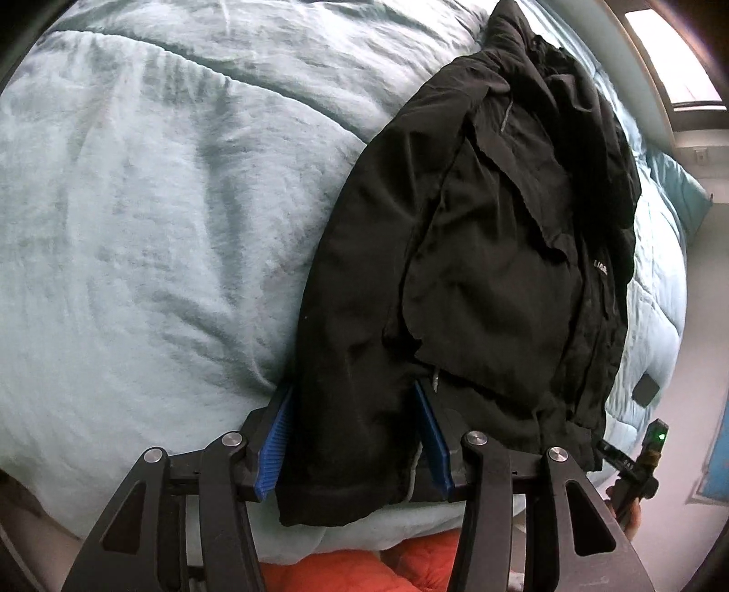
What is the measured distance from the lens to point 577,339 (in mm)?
229

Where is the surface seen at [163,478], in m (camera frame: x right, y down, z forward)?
(-0.054, 0.046, 0.053)

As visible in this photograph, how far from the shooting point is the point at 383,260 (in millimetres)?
110

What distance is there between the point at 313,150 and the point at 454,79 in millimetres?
116

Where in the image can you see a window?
(675,55)

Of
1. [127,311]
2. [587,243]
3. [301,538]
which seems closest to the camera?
[127,311]

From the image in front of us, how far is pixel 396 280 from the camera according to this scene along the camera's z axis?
117 mm

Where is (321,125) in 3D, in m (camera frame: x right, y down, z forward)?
(-0.019, -0.095, 0.121)

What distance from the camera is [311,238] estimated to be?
0.385 ft

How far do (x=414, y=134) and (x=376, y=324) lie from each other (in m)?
0.09

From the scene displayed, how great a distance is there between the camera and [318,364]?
97 mm

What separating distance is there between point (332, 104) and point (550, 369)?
245 millimetres

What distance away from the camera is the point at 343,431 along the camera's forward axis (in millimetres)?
96

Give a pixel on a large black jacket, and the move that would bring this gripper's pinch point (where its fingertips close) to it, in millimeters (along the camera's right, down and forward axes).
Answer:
(492, 255), offset (83, -69, 28)

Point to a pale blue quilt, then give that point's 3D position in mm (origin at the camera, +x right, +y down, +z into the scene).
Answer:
(137, 205), at (-94, -44, 85)

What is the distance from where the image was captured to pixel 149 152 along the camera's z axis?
8.7 centimetres

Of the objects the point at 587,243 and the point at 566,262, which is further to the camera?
the point at 587,243

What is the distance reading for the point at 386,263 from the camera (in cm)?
11.1

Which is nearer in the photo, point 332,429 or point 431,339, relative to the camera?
point 332,429

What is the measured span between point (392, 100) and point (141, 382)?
20.1cm
